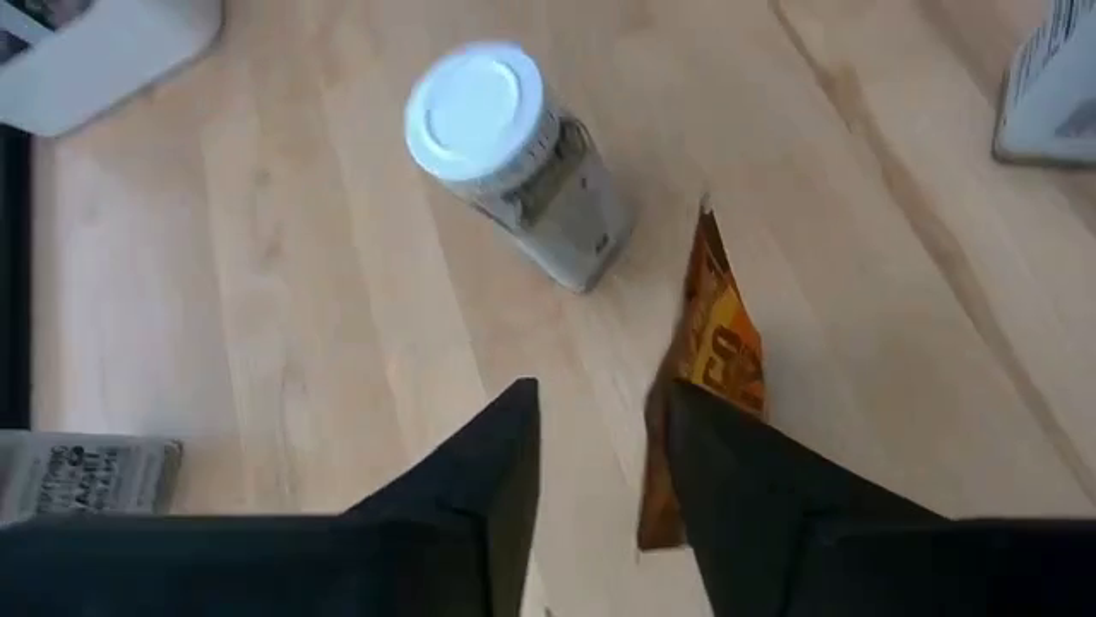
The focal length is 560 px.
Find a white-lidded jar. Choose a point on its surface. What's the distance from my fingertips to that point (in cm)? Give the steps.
Where the fingertips would meet: at (603, 411), depth ≈ 11.0 cm
White-lidded jar: at (497, 143), depth ≈ 15.3 cm
Forward = object depth − fingertip depth = 15.3 − 11.0 = 4.3 cm
Right of the fingertips ≈ -2.5 cm
Down from the fingertips ≈ -6.6 cm
Total distance = √(forward² + right² + down²) = √(4.3² + (-2.5)² + (-6.6)²) = 8.3 cm
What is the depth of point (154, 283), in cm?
34.2
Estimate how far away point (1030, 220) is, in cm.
19.9
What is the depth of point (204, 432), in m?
0.30
